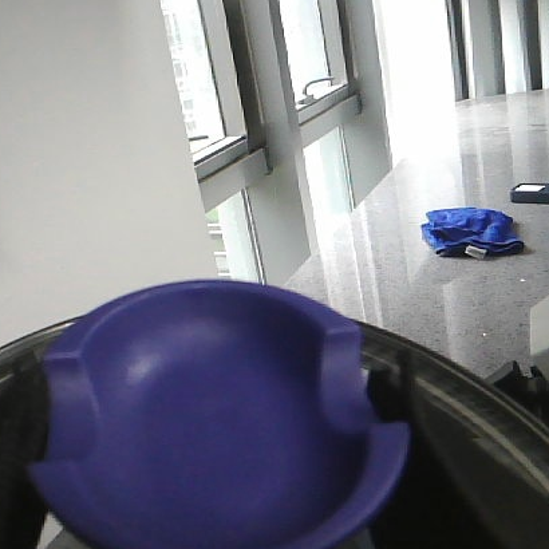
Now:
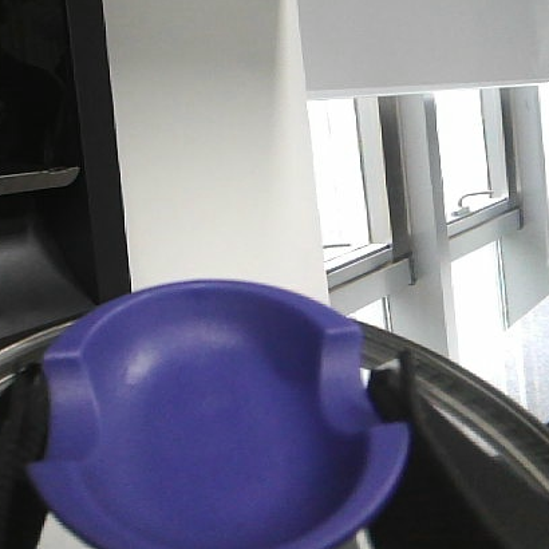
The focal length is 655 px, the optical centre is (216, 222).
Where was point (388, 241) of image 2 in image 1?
[243, 132]
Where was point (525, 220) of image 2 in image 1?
[364, 105]
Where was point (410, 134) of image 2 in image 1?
[254, 18]
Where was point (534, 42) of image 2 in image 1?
out of view
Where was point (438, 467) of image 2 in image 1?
on the gripper
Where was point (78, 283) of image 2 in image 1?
out of view
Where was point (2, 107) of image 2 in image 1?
out of view
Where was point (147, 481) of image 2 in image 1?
moved
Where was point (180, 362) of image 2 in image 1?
moved
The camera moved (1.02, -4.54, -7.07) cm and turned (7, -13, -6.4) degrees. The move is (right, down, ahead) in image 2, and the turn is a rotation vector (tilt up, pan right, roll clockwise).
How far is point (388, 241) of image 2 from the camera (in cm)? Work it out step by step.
Match in image 1: (243, 132)
Lens distortion: small
Corrected for the turn = (243, 132) rotated by (-7, 13, 6.4) degrees = (401, 223)
Parallax in y = 223 − 241 = -18 px
Pixels from centre = 223 − 222 = 1 px
Depth = (focal length × move down − pixels from centre × move ahead) ÷ parallax = (655 × (-4.54) − 1 × (-7.07)) ÷ (-18) = (-2973.7 − (-7.07)) ÷ (-18) = -2966.63 ÷ (-18) = 164.8 cm
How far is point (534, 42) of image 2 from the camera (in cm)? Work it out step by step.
Match in image 1: out of view, so can't triangulate
Depth by eye ≈ 174.5 cm
